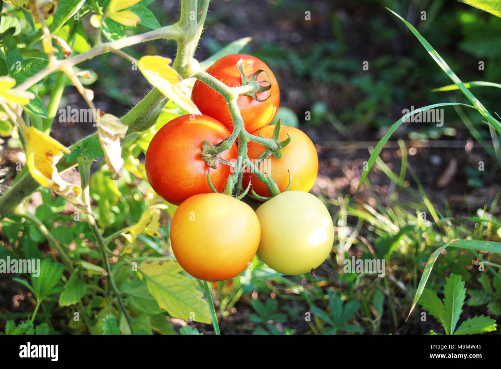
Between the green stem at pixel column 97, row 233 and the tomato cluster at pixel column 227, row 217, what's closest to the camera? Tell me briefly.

I'd say the tomato cluster.

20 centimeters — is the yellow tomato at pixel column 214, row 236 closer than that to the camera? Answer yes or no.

no

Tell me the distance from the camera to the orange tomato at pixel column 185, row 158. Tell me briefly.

About 43.9 centimeters.

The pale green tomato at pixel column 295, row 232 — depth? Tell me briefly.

Around 42.8 centimeters.

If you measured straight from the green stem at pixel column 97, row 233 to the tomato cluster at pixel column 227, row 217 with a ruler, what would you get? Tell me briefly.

Just about 14.9 centimeters.

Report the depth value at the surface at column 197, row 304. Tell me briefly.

Maybe 51.0 centimeters.

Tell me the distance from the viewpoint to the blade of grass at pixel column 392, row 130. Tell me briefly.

Maybe 46.7 centimeters.

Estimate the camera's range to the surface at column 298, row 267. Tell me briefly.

It's about 43.6 centimeters away.

